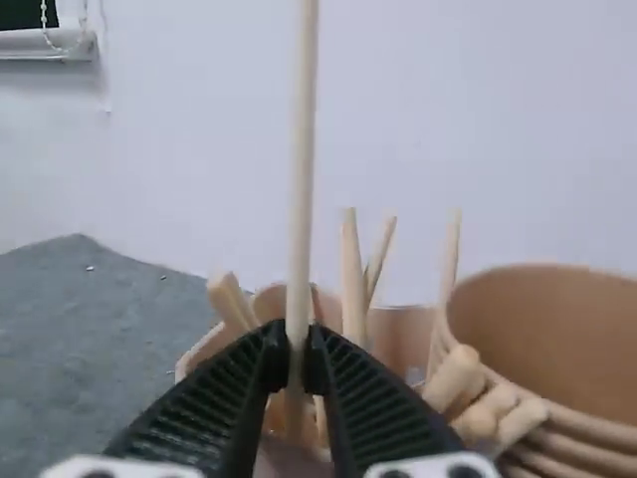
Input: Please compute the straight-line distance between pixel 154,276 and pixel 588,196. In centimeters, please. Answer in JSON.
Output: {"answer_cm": 43.1}
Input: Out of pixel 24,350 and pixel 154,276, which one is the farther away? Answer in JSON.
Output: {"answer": "pixel 154,276"}
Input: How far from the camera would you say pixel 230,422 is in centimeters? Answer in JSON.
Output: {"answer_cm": 8.5}
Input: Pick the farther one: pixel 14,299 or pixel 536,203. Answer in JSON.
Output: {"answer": "pixel 14,299"}
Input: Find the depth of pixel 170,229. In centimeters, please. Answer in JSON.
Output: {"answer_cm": 54.1}
